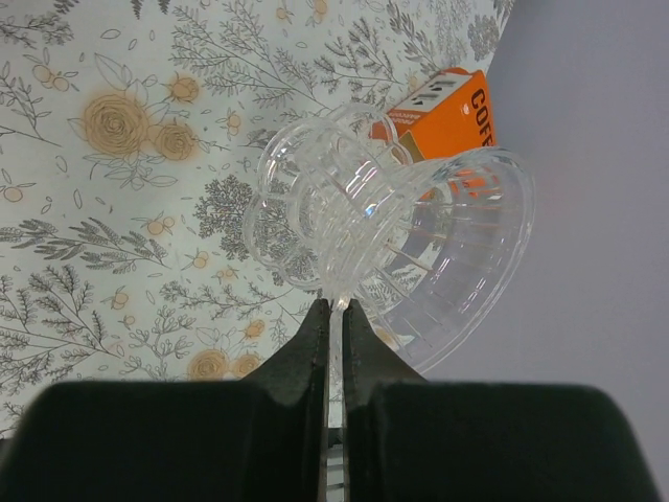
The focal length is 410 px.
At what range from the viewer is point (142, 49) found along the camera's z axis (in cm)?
28.0

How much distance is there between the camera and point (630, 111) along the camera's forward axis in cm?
43.4

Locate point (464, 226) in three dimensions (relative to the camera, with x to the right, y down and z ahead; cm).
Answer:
(6.6, -1.5, 21.4)

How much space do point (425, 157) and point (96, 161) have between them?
28.8 cm

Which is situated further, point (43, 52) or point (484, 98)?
point (484, 98)

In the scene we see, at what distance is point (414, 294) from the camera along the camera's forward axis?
0.224 metres

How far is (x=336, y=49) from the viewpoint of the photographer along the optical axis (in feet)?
1.241

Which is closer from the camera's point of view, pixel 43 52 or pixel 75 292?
pixel 43 52

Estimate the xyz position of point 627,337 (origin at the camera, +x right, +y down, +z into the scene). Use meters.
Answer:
(0.274, 0.078, 0.384)

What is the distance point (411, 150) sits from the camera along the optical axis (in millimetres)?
408

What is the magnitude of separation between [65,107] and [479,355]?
453 mm

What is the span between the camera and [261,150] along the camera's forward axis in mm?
357

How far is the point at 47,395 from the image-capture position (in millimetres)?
33

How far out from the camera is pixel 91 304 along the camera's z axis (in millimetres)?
301

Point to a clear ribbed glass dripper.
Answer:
[387,224]

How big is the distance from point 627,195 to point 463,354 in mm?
242

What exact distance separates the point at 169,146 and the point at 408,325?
22.2cm
